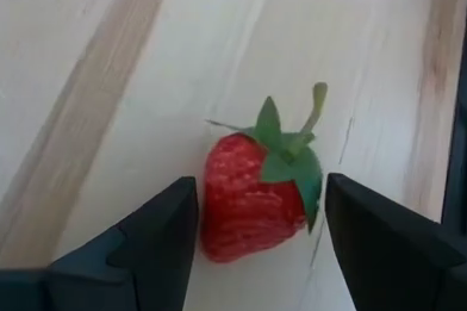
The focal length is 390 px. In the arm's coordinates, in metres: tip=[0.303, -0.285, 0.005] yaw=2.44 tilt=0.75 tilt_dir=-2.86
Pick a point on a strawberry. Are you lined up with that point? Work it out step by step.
Strawberry: pixel (257, 197)
Going straight down, the gripper lands at: (258, 192)
Error right in the image ≈ -0.007 m
Error up in the image ≈ -0.003 m
Image right, in the arm's axes = (cos(yaw), sin(yaw)) = (cos(2.44), sin(2.44)) = (-0.764, 0.645)
Image up, in the arm's axes = (-sin(yaw), cos(yaw)) = (-0.645, -0.764)
Move = error right × image right + error up × image up = -0.007 × (-0.764, 0.645) + (-0.003) × (-0.645, -0.764) = (0.007, -0.002) m
Target = tip + move = (0.303, -0.285) + (0.007, -0.002) = (0.310, -0.287) m
Length of the move = √(0.007² + (-0.002)²) = 0.007 m
Lined up (within 0.02 m)? 0.007 < 0.02, so yes
